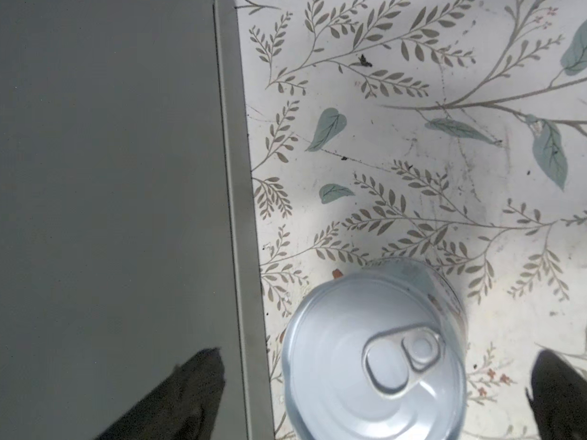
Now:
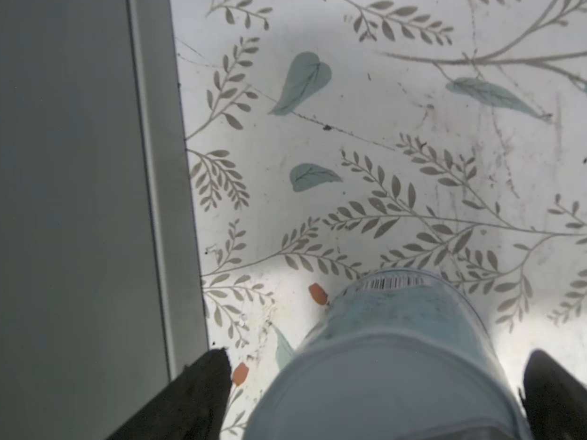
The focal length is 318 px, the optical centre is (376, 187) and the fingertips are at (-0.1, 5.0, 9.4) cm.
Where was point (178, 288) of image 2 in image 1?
[246, 275]
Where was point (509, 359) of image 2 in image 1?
[478, 325]
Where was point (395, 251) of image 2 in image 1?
[392, 244]
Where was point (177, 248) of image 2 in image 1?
[245, 246]
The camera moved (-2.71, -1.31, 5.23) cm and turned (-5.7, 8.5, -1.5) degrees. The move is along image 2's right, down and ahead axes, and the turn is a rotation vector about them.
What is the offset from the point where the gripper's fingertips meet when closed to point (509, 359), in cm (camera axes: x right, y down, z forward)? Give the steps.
Match in image 1: (478, 325)
Lens distortion: small
Without the rotation = (478, 325) rotated by (5.7, -8.5, 1.5) degrees = (422, 287)
Parallax in x = 422 - 509 = -87 px
Pixels from centre = 422 - 376 = 46 px
Depth = (focal length * move right - pixels from centre * move ahead) / parallax = (318 * (-2.71) - 46 * 5.23) / (-87) = (-861.78 - 240.58) / (-87) = -1102.36 / (-87) = 12.7 cm
Right of the camera ~ 5.3 cm
Down from the camera ~ 6.5 cm
Offset = (right, down, depth) - fingertips = (5.3, 6.5, 12.7) - (-0.1, 5.0, 9.4) = (5.4, 1.5, 3.3) cm
Is that point where the fingertips would close? no
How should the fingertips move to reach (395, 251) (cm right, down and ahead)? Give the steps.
Match in image 1: (392, 244)
Lens distortion: small
Without the rotation = (392, 244) rotated by (5.7, -8.5, 1.5) degrees = (344, 212)
Parallax in x = 344 - 395 = -51 px
Pixels from centre = 344 - 376 = -32 px
Depth = (focal length * move right - pixels from centre * move ahead) / parallax = (318 * (-2.71) - (-32) * 5.23) / (-51) = (-861.78 - (-167.36)) / (-51) = -694.42 / (-51) = 13.6 cm
Right of the camera ~ 0.8 cm
Down from the camera ~ 2.5 cm
Offset = (right, down, depth) - fingertips = (0.8, 2.5, 13.6) - (-0.1, 5.0, 9.4) = (0.9, -2.5, 4.2) cm
Is that point where the fingertips would close? no
